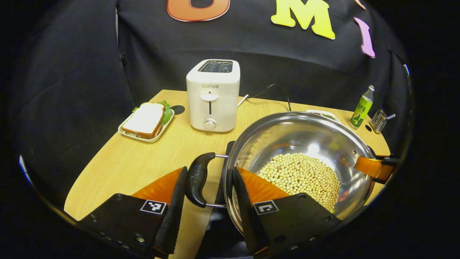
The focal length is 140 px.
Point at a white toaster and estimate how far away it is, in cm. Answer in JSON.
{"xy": [214, 75], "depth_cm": 28.2}
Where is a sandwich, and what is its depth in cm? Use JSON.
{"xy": [151, 115], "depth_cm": 33.8}
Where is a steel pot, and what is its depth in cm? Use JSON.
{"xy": [289, 132], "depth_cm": 22.4}
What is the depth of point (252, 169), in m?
0.195
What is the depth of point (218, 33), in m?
0.474
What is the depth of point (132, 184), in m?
0.200
